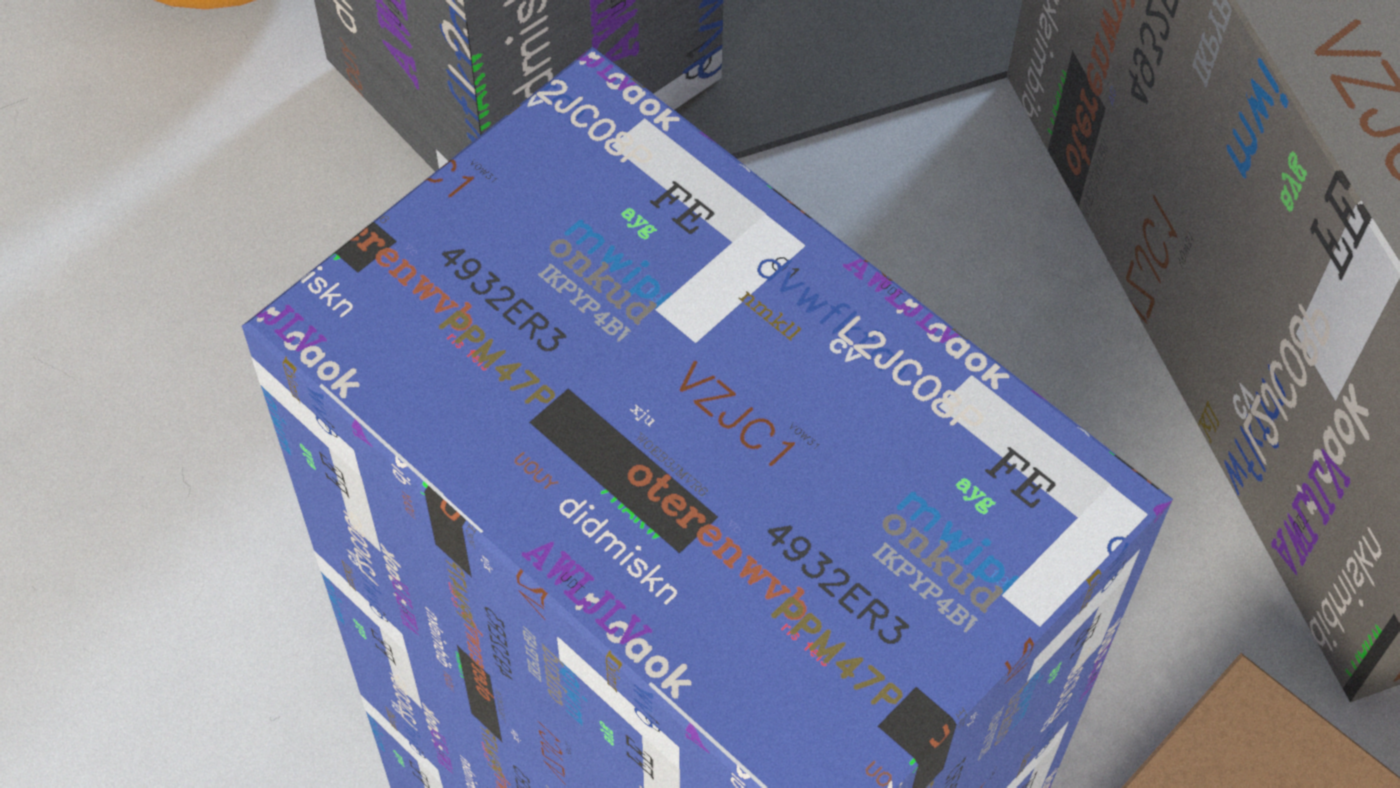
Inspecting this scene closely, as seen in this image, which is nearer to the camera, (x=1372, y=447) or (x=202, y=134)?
(x=1372, y=447)

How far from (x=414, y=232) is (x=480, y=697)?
7.5 centimetres

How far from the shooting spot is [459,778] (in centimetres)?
38.0

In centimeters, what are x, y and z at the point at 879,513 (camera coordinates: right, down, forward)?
(2.2, 1.5, 27.4)

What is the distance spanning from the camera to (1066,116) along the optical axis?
504mm

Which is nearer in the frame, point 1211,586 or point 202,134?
point 1211,586

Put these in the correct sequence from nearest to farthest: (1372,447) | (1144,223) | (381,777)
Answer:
(1372,447) → (381,777) → (1144,223)

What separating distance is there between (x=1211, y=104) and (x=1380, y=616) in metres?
0.104

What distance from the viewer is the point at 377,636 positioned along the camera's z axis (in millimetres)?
353

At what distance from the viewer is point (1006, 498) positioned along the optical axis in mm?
275

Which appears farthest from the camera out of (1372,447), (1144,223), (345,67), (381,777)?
(345,67)

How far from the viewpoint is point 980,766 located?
0.295 metres

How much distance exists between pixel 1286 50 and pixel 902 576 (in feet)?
0.588

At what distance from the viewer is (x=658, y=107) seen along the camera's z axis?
305 millimetres

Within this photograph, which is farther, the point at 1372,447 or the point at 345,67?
the point at 345,67

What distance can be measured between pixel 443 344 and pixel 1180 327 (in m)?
0.236

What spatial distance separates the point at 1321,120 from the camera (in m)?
0.396

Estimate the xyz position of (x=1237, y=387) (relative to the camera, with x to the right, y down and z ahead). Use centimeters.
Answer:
(11.2, -0.1, 45.9)

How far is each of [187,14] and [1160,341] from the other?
247 mm

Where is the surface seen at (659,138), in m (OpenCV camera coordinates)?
(-0.006, -0.035, 0.302)

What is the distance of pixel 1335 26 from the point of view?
40.7cm

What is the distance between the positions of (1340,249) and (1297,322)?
0.028m

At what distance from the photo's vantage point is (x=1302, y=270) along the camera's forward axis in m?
0.415
